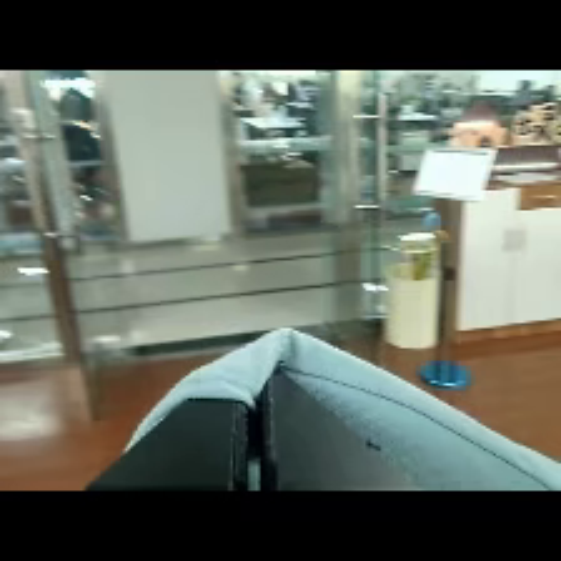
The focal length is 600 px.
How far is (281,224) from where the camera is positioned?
3.010 metres

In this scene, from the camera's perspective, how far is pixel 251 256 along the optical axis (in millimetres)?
3094

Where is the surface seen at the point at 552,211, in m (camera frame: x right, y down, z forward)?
(1.487, -0.404, 3.074)

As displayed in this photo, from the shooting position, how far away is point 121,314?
3.053 metres

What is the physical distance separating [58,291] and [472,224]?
2.020 metres

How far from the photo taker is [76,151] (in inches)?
103.63

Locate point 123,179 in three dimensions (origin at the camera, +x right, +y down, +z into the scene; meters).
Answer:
(-0.623, -0.506, 2.728)

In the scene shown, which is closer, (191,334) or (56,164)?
(56,164)

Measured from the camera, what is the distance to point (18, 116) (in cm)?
240.2

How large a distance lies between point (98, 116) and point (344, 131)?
1115mm

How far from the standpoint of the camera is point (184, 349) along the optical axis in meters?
3.161

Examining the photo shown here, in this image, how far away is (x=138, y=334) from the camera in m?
3.111

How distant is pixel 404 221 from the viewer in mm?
3009

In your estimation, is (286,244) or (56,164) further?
(286,244)

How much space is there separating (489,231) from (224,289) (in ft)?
4.535

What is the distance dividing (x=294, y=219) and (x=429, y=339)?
924mm

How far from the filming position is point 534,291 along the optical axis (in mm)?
3226

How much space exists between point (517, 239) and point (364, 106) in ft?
3.501

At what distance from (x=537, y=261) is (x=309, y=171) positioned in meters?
1.318

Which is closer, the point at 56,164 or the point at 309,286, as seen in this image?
the point at 56,164

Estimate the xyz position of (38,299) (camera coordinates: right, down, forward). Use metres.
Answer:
(-1.016, 0.041, 2.746)
